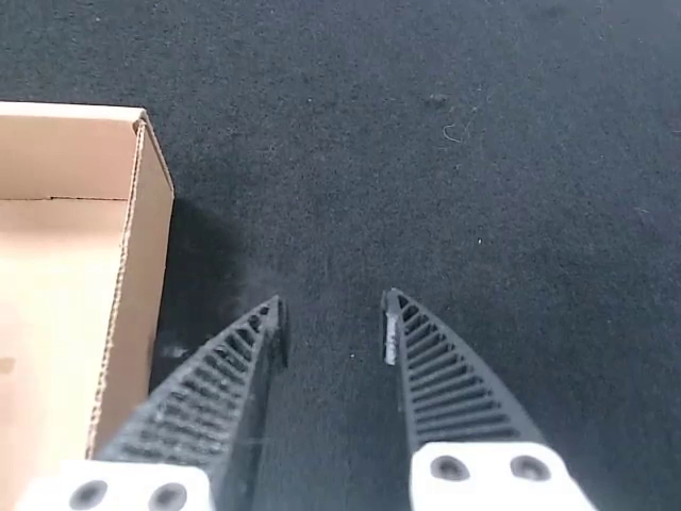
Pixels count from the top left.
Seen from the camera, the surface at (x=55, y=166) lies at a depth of 7 in.
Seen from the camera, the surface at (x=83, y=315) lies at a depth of 7 in.
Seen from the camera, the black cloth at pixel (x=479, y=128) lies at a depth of 10 in.
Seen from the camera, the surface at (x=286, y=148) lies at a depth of 9 in.
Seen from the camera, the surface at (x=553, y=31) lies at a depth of 11 in.
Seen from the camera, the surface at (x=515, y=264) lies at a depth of 8 in.
